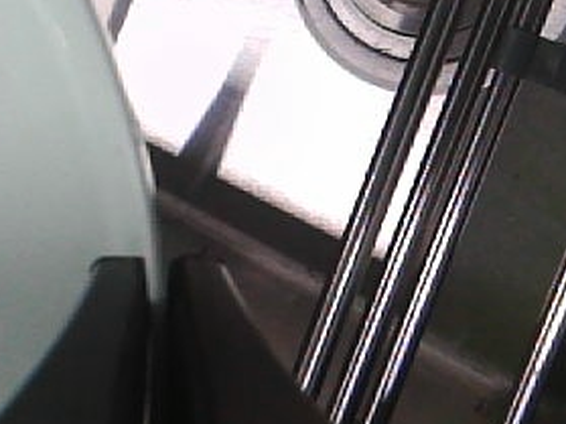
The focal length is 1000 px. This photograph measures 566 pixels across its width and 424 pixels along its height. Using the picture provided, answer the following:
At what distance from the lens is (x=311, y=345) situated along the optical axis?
11.12 inches

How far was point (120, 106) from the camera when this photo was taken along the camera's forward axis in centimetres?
12.4

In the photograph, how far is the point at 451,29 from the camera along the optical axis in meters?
0.26

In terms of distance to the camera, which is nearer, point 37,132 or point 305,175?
point 37,132

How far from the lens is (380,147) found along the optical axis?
276mm

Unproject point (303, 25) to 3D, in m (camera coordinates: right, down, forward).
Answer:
(0.010, -0.089, 0.475)

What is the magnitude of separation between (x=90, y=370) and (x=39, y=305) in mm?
46

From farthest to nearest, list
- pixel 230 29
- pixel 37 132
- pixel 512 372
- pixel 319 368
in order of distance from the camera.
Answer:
pixel 230 29 > pixel 512 372 > pixel 319 368 > pixel 37 132

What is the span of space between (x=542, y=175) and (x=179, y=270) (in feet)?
1.11

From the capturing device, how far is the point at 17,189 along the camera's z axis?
5.18 inches

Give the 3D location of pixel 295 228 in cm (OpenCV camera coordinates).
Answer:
(0.5, 0.7, 47.9)

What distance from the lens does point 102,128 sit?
0.411 ft

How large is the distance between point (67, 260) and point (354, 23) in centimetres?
35.0

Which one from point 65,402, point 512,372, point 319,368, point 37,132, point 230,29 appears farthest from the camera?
point 230,29

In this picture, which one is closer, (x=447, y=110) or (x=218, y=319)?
(x=218, y=319)

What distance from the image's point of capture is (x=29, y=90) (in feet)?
0.42

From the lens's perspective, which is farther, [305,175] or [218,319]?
[305,175]

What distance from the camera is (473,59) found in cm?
28.2

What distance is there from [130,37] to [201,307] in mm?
436

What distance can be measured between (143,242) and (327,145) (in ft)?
1.14

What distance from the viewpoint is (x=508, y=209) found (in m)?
0.43

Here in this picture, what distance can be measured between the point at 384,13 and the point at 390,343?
0.656ft

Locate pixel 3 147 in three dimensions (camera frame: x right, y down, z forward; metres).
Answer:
(-0.037, -0.008, 0.131)
